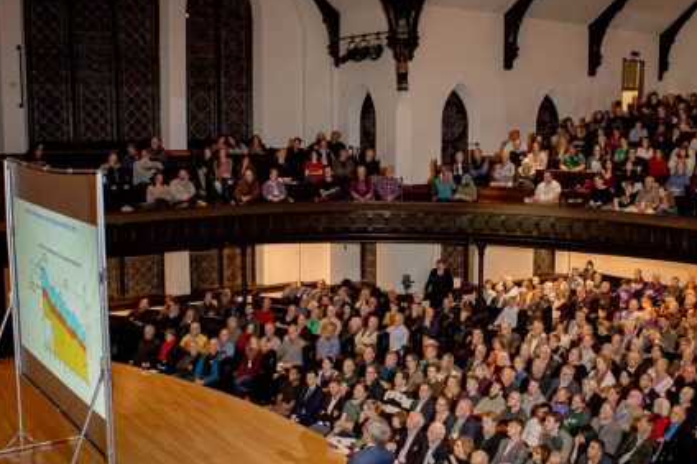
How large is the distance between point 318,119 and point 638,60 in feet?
28.7

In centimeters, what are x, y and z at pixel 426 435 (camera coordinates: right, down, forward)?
(84, 217, 861)

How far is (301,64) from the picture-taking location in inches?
758

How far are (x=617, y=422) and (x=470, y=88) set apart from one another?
11.2 meters

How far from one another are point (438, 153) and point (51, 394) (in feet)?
42.7

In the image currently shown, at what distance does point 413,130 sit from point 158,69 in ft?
18.7

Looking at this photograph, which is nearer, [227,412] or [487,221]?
[227,412]

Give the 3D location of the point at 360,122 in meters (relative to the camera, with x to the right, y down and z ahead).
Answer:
(0.31, -2.60, 19.14)

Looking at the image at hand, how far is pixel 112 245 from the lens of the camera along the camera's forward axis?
1442cm

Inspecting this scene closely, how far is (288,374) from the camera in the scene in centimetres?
1137

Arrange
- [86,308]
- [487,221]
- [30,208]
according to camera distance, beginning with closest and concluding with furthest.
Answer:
[86,308] → [30,208] → [487,221]

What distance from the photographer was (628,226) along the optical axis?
14753mm

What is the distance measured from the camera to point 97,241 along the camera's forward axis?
506 cm

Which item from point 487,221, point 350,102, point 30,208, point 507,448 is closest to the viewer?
point 30,208

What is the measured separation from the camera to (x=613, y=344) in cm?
1141

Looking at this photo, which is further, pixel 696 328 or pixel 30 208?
pixel 696 328

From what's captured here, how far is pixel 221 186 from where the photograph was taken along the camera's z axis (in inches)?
615

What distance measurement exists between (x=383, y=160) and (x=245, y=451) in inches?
454

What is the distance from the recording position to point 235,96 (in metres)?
18.8

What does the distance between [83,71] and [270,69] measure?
13.4ft

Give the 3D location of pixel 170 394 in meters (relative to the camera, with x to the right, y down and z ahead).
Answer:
(-1.97, 1.80, 9.19)

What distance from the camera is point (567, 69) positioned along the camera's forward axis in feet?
64.8

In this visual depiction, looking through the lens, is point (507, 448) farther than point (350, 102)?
No
